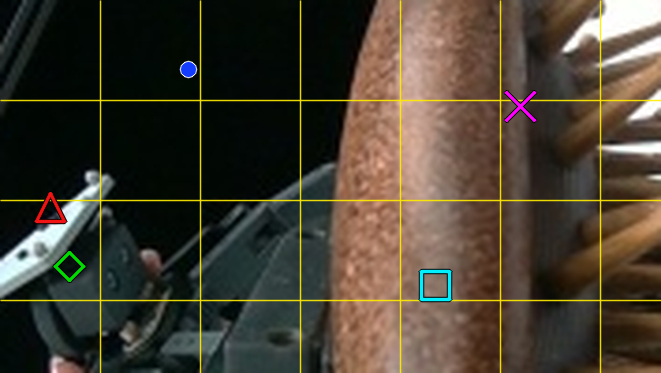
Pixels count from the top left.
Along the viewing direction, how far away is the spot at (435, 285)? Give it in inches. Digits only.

2.4

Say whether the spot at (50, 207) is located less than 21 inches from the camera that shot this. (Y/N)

N

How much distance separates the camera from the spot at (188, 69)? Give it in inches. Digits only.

50.3

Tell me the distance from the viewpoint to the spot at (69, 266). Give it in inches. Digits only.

13.3

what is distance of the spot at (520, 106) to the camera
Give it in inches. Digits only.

2.7

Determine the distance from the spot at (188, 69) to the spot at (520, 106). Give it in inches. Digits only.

48.9

